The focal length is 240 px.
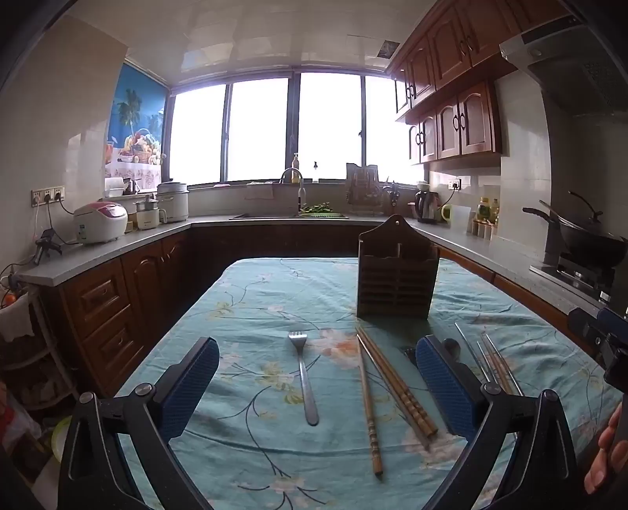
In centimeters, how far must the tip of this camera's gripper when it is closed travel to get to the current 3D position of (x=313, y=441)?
14.3

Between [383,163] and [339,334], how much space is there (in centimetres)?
207.1

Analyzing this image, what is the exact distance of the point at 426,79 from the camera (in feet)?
3.606

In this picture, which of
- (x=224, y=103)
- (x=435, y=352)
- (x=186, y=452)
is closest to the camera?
(x=435, y=352)

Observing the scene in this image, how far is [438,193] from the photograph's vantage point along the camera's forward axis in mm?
1909

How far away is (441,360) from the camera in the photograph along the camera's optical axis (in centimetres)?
8.1

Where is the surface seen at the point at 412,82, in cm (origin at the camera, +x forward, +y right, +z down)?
(131.1, 71.2, -140.1)

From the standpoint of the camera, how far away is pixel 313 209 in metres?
1.636

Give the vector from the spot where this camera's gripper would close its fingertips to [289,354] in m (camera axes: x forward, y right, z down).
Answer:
(0.195, -0.039, 0.086)

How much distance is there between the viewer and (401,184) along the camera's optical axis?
2.064 m

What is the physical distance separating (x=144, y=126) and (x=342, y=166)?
74.90 inches

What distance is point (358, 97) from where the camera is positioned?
6.054 ft

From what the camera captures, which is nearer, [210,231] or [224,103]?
[210,231]

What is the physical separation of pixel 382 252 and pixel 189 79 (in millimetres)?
2660

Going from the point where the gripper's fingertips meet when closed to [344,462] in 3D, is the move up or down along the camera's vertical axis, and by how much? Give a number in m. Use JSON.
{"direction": "down", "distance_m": 0.139}

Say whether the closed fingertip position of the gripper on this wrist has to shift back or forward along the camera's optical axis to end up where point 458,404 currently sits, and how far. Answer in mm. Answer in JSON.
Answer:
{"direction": "back", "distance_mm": 67}

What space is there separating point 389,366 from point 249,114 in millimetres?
2357

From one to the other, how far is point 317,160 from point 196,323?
1.967 m

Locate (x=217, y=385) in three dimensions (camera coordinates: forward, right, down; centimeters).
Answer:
(25.2, -12.2, 14.2)

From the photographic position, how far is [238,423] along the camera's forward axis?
201 mm

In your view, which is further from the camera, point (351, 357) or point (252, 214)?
point (252, 214)

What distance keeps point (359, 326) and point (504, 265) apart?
1.821 ft

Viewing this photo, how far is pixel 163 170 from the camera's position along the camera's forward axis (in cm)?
192.2

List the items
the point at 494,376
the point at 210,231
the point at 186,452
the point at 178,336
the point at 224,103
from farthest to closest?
the point at 224,103, the point at 210,231, the point at 178,336, the point at 494,376, the point at 186,452

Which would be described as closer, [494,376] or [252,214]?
[494,376]

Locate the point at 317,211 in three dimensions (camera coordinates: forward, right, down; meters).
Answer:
(1.637, -0.002, -0.391)

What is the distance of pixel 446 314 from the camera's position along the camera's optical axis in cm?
43.1
